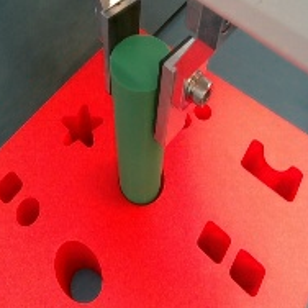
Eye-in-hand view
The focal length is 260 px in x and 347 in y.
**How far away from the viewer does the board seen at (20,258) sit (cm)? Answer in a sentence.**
The distance between the lens and the board seen at (20,258) is 16.8 centimeters.

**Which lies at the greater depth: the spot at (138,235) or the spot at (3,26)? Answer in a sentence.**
For the spot at (138,235) versus the spot at (3,26), the deeper object is the spot at (3,26).

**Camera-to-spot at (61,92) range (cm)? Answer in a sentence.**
The spot at (61,92) appears at a camera distance of 23.5 centimeters.

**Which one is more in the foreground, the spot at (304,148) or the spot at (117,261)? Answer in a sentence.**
Between the spot at (304,148) and the spot at (117,261), the one that comes first in depth is the spot at (117,261).

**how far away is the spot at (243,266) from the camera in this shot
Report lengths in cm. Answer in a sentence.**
In camera coordinates, the spot at (243,266) has a depth of 19.0 centimeters.

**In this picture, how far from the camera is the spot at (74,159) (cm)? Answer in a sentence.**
The distance from the camera to the spot at (74,159) comes out to 20.5 centimeters.

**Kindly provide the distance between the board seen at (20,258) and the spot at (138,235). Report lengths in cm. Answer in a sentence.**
The estimated distance from the spot at (138,235) to the board seen at (20,258) is 8.3 centimeters.

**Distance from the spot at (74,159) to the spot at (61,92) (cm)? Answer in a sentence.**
The spot at (61,92) and the spot at (74,159) are 6.1 centimeters apart.

